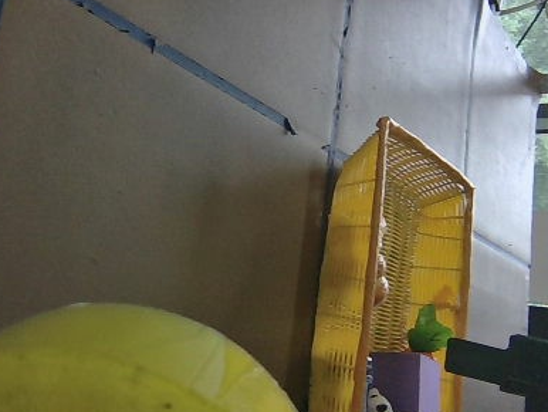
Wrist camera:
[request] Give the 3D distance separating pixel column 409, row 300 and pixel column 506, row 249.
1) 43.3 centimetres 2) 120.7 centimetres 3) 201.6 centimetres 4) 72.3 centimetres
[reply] 1)
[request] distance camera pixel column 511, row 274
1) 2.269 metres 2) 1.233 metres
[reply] 2)
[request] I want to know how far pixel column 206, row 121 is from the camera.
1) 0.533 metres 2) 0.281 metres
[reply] 1)
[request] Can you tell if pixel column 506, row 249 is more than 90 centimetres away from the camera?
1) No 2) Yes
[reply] 2)
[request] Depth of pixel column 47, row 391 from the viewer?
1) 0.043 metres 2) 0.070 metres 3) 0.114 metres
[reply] 3)
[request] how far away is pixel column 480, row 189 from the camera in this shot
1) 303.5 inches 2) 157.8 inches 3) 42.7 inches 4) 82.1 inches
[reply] 3)
